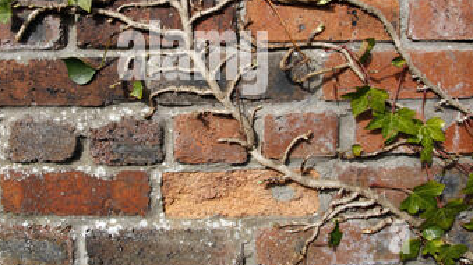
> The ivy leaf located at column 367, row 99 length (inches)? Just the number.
2.3
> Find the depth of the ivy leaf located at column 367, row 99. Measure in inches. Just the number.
27.3
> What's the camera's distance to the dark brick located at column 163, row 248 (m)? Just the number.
0.727
